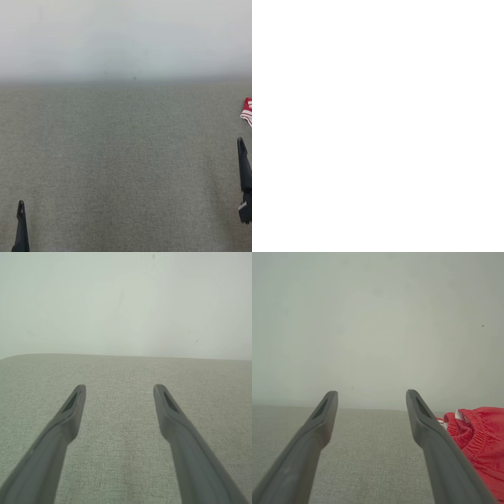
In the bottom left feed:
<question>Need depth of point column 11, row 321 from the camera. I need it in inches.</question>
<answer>22.1 in or so.</answer>
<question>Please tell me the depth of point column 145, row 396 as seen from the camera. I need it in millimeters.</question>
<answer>About 287 mm.</answer>
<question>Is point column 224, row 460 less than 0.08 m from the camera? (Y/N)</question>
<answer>N.</answer>
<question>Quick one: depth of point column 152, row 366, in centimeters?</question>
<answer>Close to 39.4 cm.</answer>
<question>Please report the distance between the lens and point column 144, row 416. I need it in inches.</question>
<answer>9.8 in or so.</answer>
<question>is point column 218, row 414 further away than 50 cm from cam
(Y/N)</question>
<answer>N.</answer>
